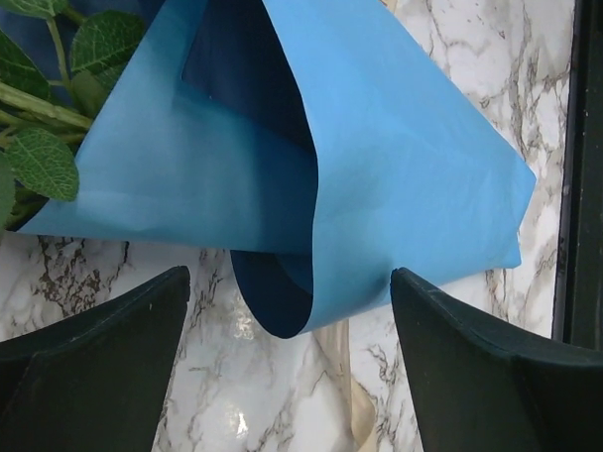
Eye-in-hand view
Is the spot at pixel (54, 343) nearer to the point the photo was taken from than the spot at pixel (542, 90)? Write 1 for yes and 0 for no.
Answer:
1
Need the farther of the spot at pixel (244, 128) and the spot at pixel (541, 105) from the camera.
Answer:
The spot at pixel (541, 105)
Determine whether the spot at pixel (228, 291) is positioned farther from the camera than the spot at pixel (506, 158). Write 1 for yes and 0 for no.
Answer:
0
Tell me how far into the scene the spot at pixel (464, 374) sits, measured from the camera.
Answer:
8.2 centimeters
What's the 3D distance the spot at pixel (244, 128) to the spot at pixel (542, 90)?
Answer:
33.9 centimeters
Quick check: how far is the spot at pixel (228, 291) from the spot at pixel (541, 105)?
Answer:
33.8 centimeters
